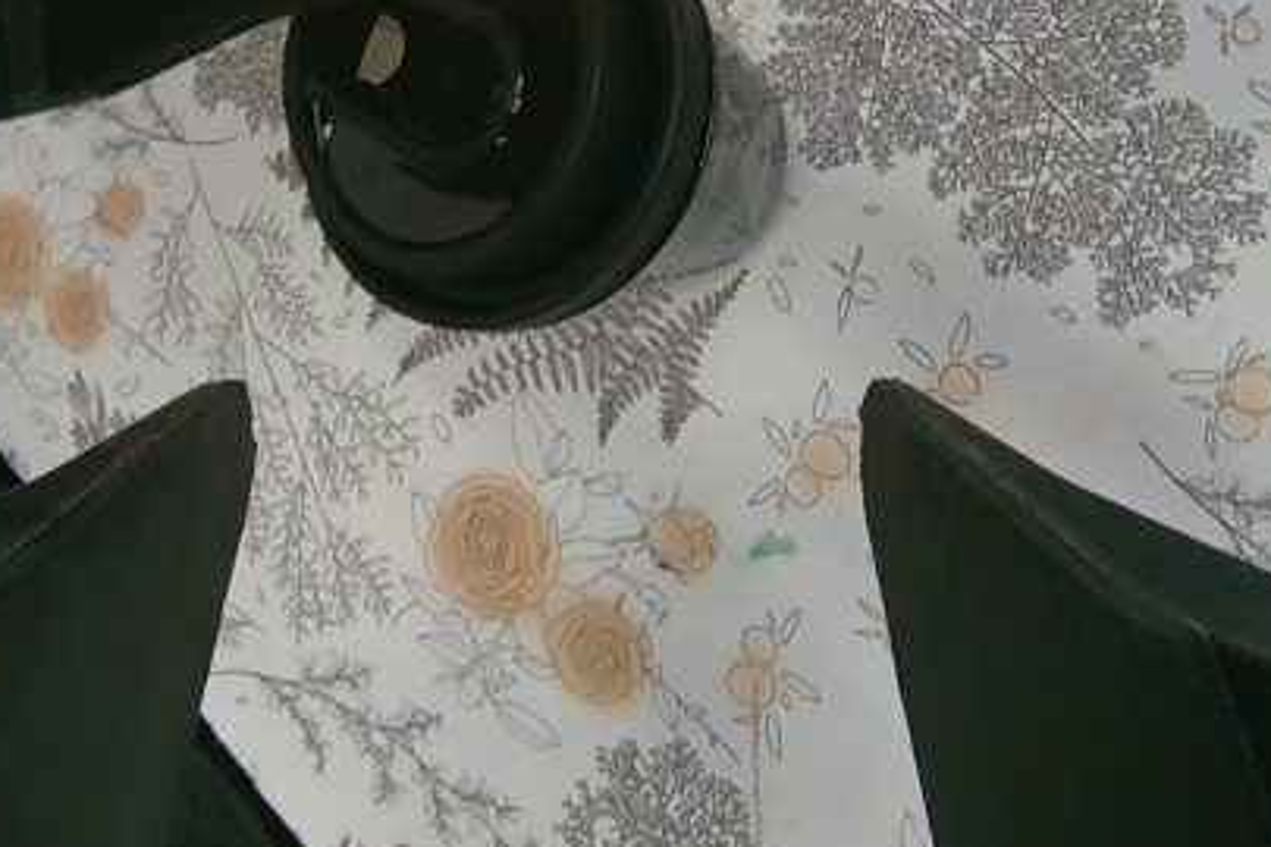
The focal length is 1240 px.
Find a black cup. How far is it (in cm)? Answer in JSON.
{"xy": [531, 130], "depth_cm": 21.5}
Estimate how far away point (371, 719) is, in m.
0.358
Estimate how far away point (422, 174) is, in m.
0.225
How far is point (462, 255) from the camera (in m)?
0.221
